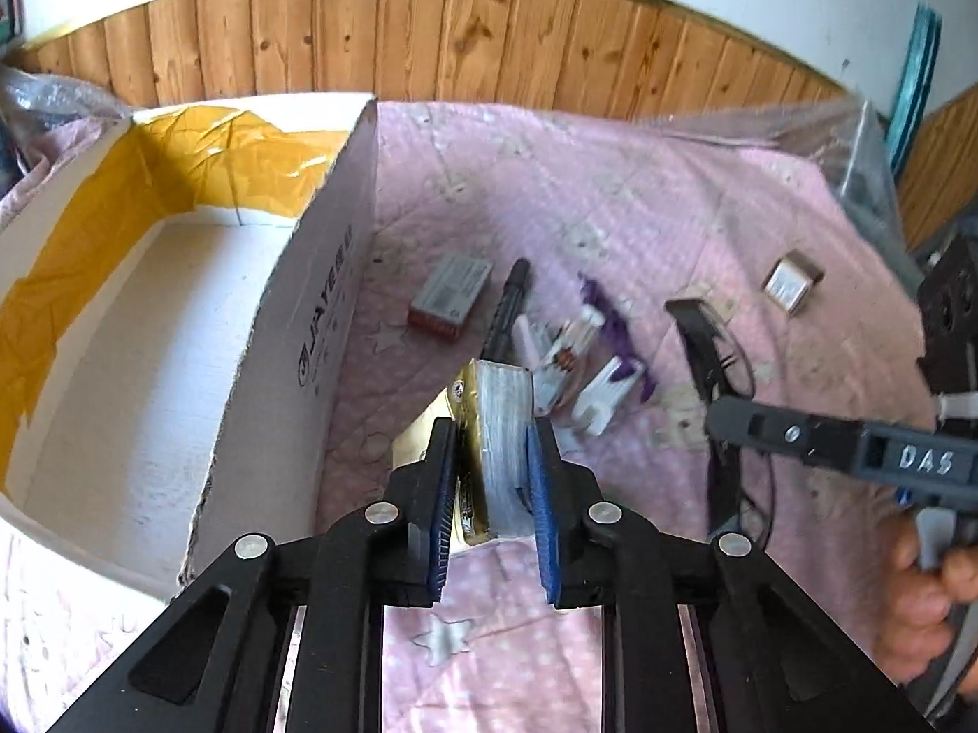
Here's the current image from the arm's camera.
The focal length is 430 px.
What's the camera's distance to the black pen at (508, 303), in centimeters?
About 29.9 centimeters.
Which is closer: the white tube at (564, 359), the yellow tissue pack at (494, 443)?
Looks like the yellow tissue pack.
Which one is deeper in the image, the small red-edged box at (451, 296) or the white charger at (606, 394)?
The small red-edged box is further.
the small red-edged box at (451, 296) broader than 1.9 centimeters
Yes
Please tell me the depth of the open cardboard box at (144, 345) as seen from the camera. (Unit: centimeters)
Close to 23.4 centimeters.
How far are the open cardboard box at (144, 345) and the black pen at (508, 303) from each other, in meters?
Best guess: 0.267 meters.
